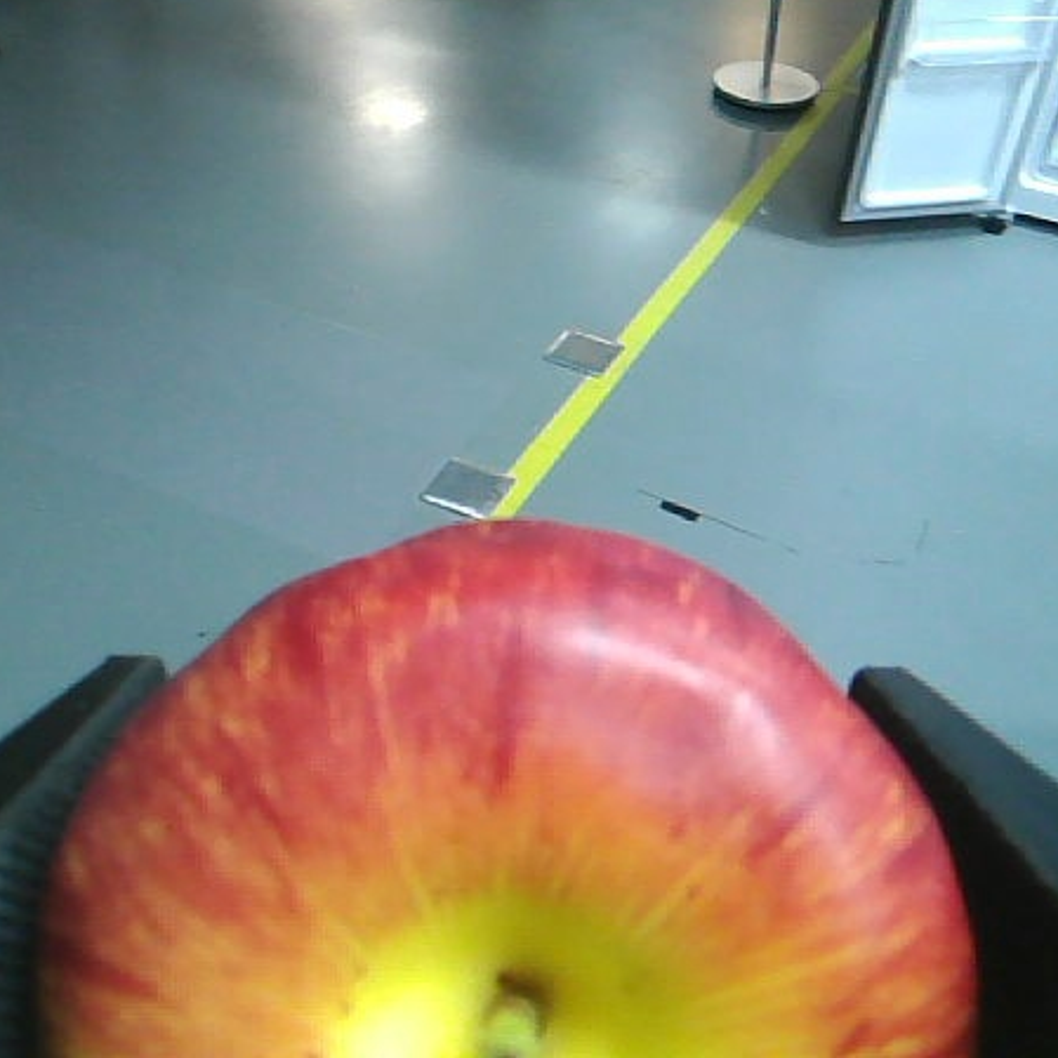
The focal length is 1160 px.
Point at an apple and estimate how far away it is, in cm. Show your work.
Pixel: (507, 788)
Endpoints: (86, 789), (917, 789)
Size in pixels = 917 - 86 = 831 px
Actual size: about 6.7 cm
Distance from the camera = focal length * actual size / size in pixels = 1160 * 6.7 / 831 = 9.4 cm
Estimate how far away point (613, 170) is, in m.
2.764
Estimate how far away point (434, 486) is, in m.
1.867
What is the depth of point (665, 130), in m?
2.945
